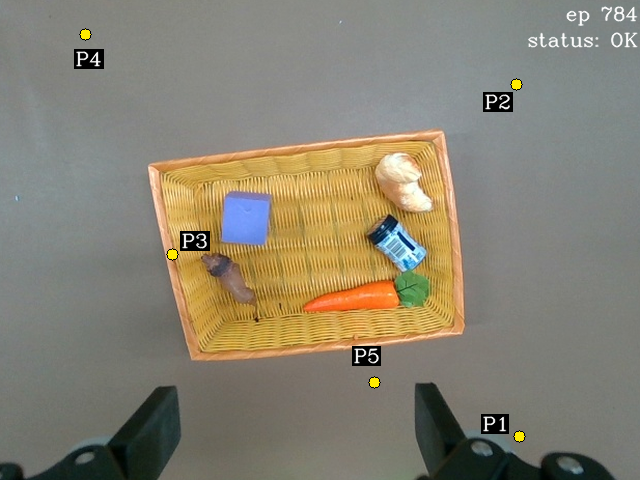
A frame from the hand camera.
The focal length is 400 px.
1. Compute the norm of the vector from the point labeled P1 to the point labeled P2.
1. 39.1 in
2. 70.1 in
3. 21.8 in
3.
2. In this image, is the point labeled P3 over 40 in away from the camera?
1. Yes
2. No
2.
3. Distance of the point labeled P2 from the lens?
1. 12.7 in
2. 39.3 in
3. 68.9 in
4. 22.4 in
4.
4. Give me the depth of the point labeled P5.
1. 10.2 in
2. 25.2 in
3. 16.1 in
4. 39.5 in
2.
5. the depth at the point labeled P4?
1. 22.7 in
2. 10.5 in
1.
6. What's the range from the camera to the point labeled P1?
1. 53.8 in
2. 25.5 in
2.
